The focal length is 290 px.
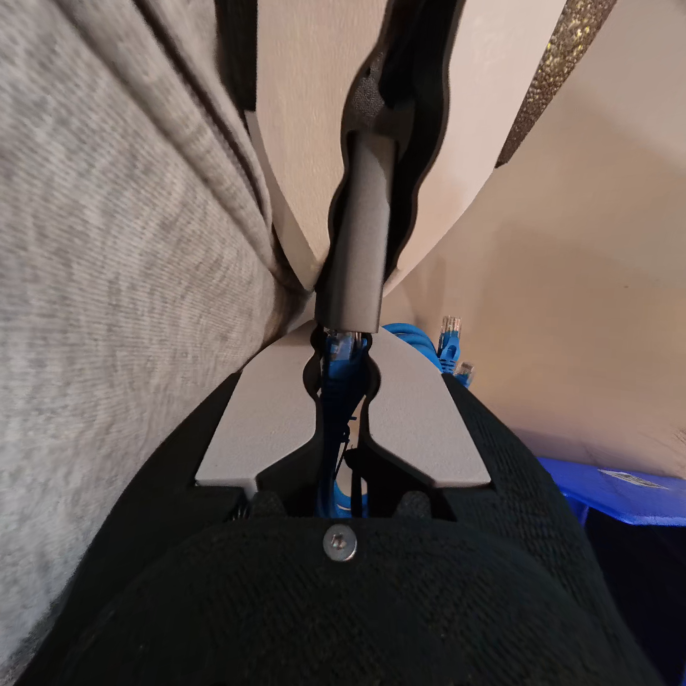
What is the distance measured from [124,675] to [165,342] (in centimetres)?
5.3

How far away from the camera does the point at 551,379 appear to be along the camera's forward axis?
242 millimetres

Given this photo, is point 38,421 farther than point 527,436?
No

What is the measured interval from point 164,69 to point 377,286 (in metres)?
0.07

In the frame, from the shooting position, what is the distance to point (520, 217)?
0.22 metres

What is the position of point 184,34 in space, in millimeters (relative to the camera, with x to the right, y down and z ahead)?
(-28, -54, 50)

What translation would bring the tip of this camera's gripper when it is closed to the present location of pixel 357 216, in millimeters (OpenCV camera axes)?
(5, -31, -56)

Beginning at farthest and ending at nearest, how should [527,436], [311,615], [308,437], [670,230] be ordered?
1. [670,230]
2. [527,436]
3. [308,437]
4. [311,615]

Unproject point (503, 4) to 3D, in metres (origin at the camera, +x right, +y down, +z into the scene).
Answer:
(0.036, -0.075, 0.064)

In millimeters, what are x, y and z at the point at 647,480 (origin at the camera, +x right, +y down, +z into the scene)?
(252, 114, 238)

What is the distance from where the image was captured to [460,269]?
8.41 inches

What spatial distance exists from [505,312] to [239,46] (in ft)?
0.74

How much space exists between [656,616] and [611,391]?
161 millimetres

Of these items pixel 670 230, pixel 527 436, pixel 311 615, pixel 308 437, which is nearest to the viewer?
pixel 311 615

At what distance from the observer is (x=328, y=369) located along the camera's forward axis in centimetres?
10.7

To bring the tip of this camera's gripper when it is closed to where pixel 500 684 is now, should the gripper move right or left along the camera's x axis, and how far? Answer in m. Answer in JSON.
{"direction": "right", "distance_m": 0.021}

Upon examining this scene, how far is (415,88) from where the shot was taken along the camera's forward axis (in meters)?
0.08

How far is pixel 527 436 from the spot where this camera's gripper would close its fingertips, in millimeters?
203

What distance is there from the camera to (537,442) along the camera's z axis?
245 mm

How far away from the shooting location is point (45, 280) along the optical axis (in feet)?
0.14

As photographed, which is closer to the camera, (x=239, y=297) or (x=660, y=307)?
(x=239, y=297)

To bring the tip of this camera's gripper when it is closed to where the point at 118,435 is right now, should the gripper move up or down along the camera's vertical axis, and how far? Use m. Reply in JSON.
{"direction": "down", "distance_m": 0.028}

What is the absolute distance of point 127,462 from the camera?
66 mm

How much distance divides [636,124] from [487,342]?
0.745ft

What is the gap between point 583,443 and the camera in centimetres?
25.7

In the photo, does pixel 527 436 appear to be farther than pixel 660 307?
No

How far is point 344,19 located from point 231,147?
0.04 m
